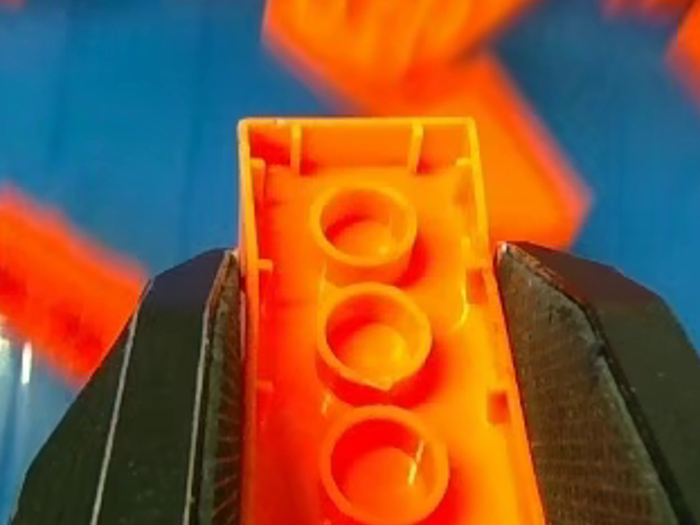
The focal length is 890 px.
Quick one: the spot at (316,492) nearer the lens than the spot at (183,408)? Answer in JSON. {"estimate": false}
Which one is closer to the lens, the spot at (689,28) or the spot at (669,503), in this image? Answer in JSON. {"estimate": "spot at (669,503)"}
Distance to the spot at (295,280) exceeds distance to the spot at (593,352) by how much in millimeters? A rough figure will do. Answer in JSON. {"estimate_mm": 29}
